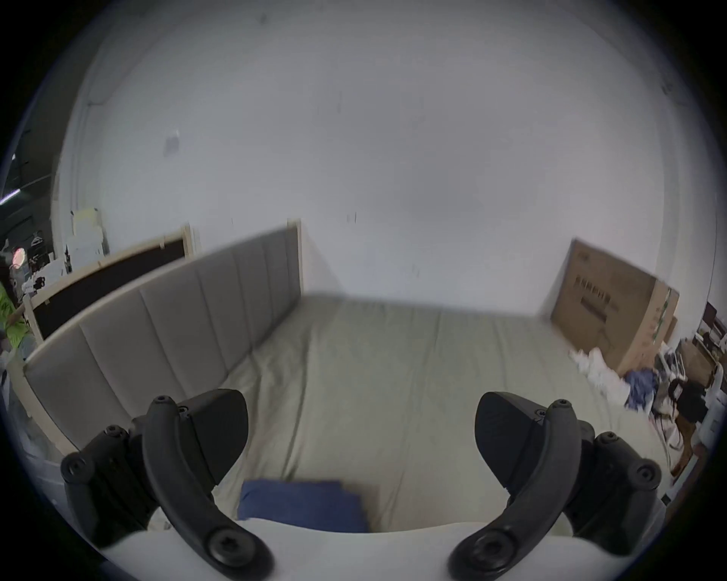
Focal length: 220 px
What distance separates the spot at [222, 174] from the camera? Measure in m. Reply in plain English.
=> The spot at [222, 174] sits about 0.971 meters away.
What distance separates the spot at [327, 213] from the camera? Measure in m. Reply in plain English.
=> About 1.006 meters from the camera.
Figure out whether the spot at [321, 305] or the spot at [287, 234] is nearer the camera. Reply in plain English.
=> Closer: the spot at [287, 234]
